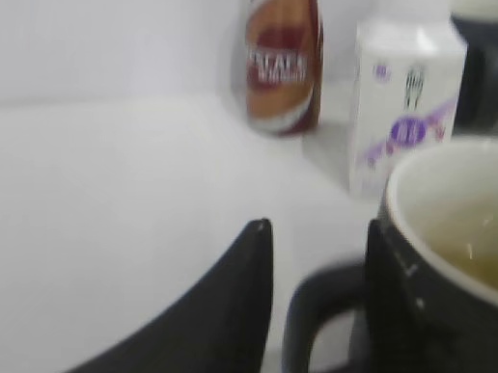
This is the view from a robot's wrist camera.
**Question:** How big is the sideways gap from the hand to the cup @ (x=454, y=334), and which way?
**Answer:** 0.019 metres right

